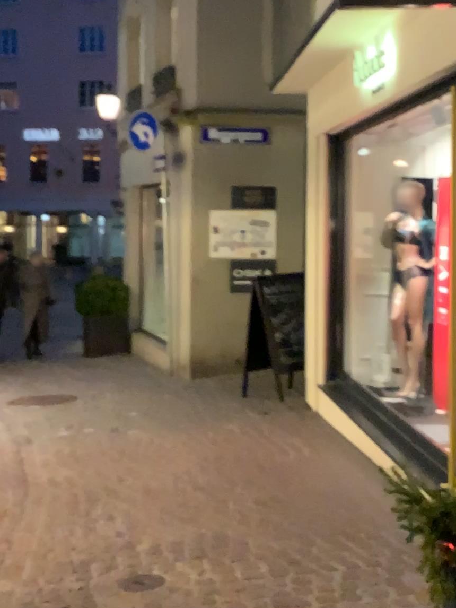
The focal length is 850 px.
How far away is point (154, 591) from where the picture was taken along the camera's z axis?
364 centimetres

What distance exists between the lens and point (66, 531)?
14.5 ft

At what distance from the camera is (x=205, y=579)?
375 cm

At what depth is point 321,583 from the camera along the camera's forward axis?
366 cm

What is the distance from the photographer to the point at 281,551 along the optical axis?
4.05m

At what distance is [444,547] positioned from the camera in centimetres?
291

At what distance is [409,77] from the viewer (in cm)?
475
